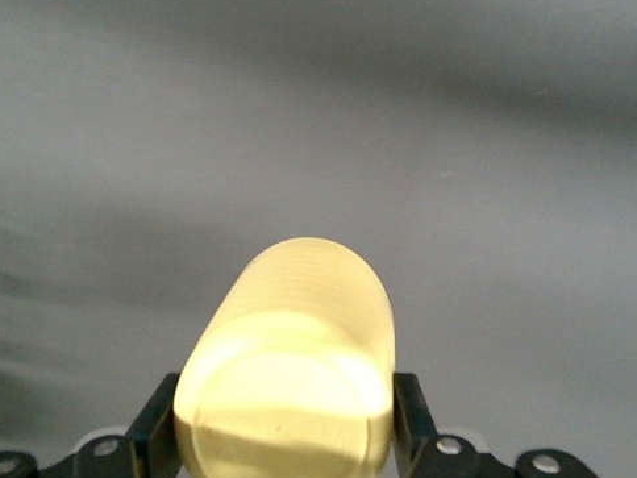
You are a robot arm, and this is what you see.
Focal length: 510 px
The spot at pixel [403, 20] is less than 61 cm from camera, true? Yep.
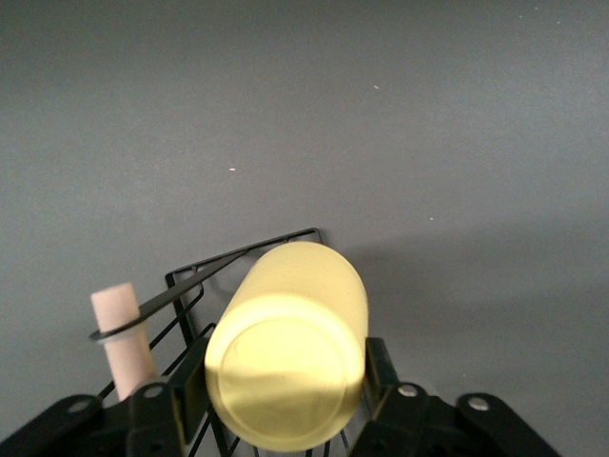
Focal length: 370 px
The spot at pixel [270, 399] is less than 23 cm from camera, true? Yep.
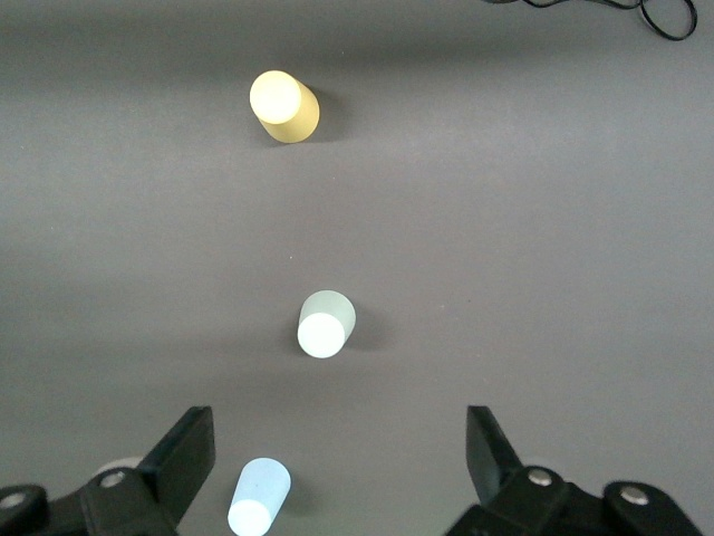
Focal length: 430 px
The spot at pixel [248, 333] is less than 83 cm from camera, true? Yep.
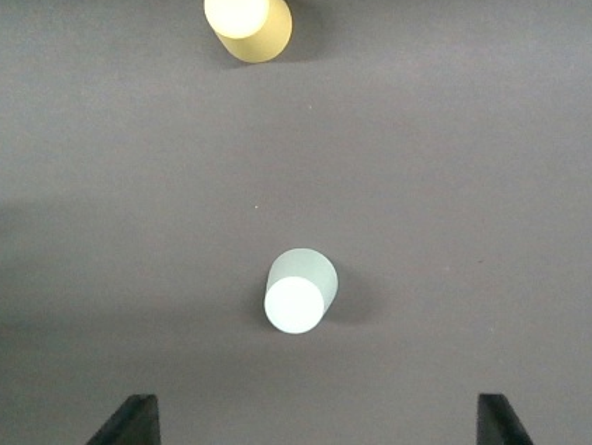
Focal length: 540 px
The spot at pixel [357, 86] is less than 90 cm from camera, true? Yep.
